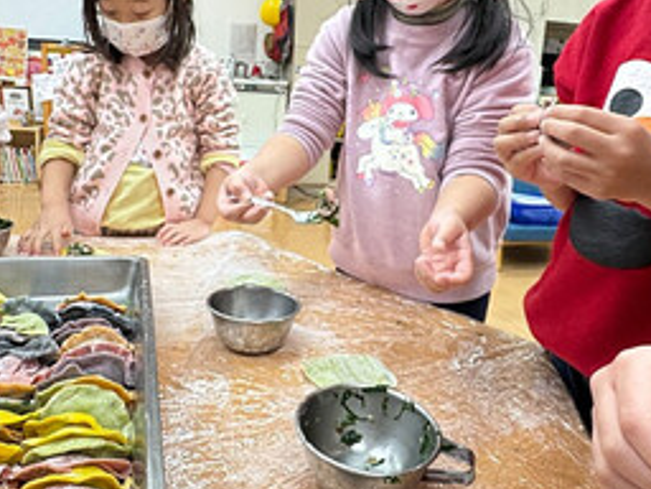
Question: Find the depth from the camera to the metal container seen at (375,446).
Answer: Roughly 50.5 cm.

